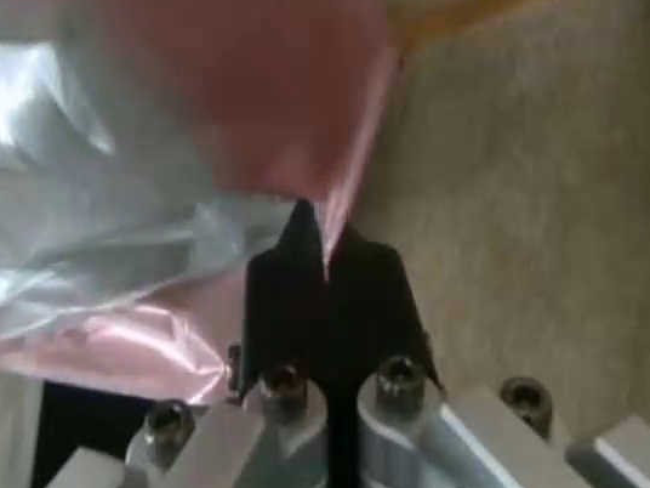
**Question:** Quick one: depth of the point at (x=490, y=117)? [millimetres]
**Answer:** ~555 millimeters.

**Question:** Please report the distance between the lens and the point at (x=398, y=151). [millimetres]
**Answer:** ~663 millimeters.

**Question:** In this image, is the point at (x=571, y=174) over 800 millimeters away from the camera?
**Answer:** Nope.

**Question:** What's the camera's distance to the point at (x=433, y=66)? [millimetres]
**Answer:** ~633 millimeters.

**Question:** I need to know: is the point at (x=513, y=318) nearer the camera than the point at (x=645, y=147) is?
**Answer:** Nope.

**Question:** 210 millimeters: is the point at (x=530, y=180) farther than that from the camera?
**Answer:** Yep.

